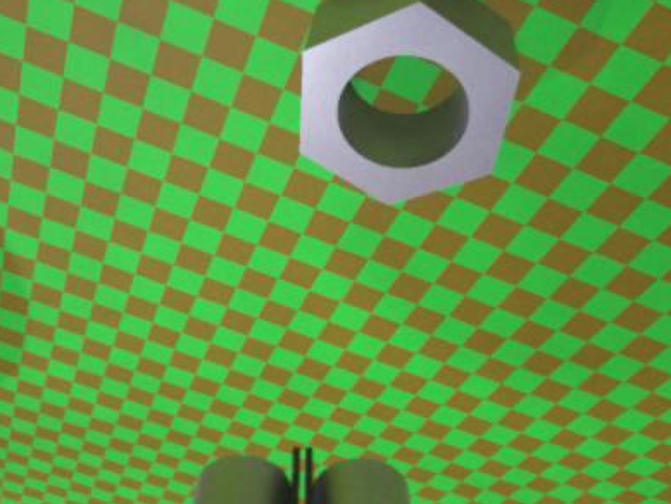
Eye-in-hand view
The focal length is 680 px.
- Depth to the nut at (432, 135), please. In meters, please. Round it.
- about 0.14m
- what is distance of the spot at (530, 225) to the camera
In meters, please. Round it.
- about 0.17m
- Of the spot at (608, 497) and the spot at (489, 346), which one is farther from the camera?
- the spot at (608, 497)
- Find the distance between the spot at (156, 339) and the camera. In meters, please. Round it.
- about 0.22m
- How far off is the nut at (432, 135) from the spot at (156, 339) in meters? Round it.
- about 0.12m
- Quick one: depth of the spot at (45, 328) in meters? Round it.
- about 0.22m
